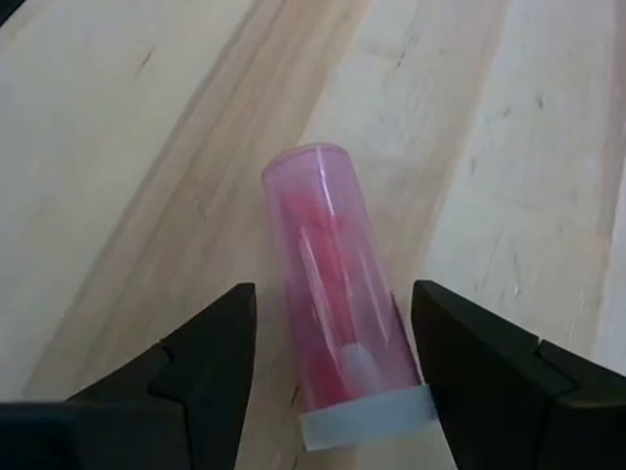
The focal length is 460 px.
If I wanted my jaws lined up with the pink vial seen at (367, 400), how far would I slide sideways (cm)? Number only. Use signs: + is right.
0.3

